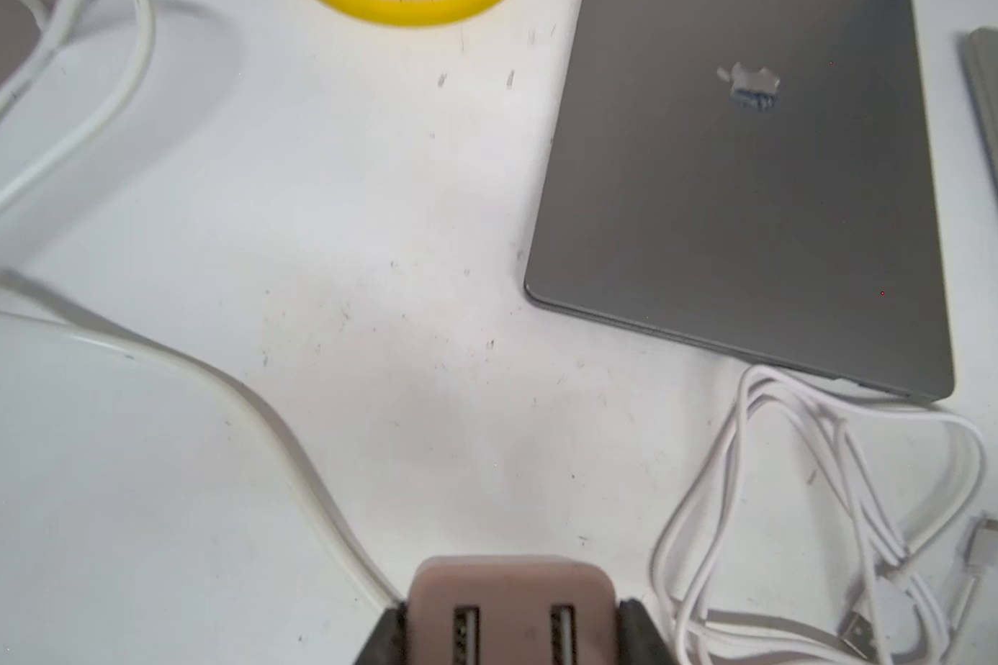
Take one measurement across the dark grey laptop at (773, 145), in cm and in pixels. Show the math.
True size ≈ 20.8 cm
Opposite edges: (561, 101), (931, 179)
Size in the image = √((931 − 561)² + (179 − 101)²) = 378 px
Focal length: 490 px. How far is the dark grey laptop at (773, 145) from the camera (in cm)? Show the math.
Distance = focal length × true size ÷ size in the image = 490 × 20.8 ÷ 378 = 27.0 cm
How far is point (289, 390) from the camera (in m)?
0.21
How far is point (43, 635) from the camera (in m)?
0.18
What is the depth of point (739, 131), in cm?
26.6
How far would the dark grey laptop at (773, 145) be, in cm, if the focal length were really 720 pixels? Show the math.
Distance = focal length × true size ÷ size in the image = 720 × 20.8 ÷ 378 = 39.6 cm
